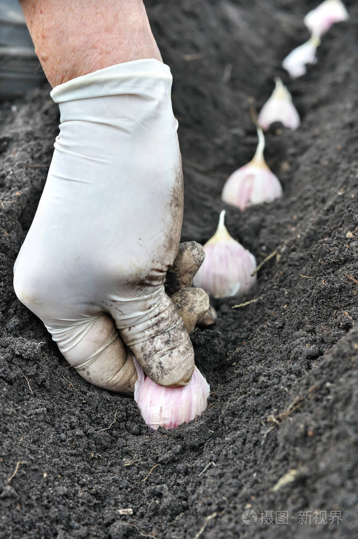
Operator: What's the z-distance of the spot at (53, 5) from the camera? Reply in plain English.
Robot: The distance between the lens and the spot at (53, 5) is 39.2cm.
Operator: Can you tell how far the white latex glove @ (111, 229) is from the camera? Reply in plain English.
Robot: From the lens, the white latex glove @ (111, 229) is about 39.6cm away.
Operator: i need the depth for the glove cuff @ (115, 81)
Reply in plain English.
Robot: The z-distance from the camera to the glove cuff @ (115, 81) is 39.1cm.
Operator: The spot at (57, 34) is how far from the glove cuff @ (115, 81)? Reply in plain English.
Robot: Measured in 3D, the distance from the glove cuff @ (115, 81) to the spot at (57, 34) is 4.0cm.
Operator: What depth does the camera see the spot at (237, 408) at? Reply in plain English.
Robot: From the viewpoint of this photo, the spot at (237, 408) is 40.6cm away.
